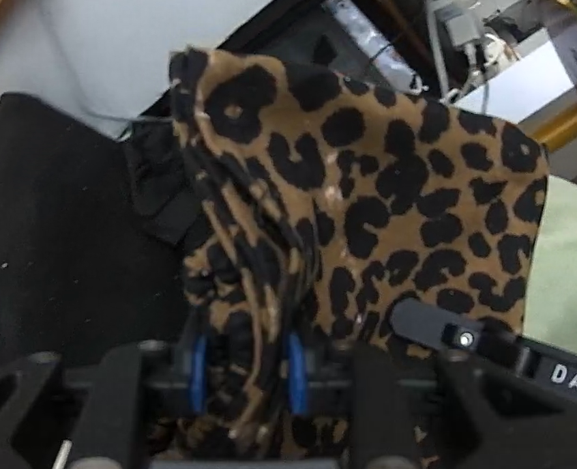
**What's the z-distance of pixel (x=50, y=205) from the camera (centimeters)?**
39.3

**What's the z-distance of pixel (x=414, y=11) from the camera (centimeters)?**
61.1

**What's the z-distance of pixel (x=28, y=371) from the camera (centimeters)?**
8.2

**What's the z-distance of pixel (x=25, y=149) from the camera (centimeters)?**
40.0

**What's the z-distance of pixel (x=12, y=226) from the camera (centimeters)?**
36.1

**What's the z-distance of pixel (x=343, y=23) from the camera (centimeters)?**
69.1

